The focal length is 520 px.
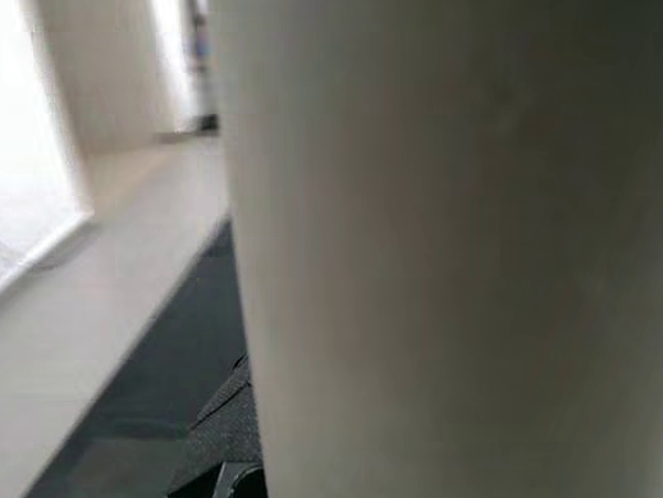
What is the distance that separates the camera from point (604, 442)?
1.89 inches

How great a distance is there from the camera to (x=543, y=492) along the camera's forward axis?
0.051m

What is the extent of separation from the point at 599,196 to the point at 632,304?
11mm

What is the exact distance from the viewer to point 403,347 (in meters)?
0.045

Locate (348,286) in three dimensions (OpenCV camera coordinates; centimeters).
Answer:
(0.2, 0.3, 4.5)

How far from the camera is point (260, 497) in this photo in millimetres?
64

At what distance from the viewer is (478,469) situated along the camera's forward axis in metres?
0.050

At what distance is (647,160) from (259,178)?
3.2cm

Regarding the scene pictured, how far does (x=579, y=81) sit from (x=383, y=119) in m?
0.014

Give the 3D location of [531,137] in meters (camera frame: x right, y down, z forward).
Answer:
(0.015, -0.008, 0.036)

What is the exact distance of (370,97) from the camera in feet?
0.124

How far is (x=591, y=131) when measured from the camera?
0.116 feet

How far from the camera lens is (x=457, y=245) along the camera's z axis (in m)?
0.040

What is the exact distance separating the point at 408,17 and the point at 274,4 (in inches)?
0.44

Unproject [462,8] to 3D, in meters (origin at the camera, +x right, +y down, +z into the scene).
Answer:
(0.009, -0.016, 0.034)

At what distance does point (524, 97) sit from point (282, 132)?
0.78 inches

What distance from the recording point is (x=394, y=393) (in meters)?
0.048

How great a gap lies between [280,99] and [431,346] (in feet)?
0.081
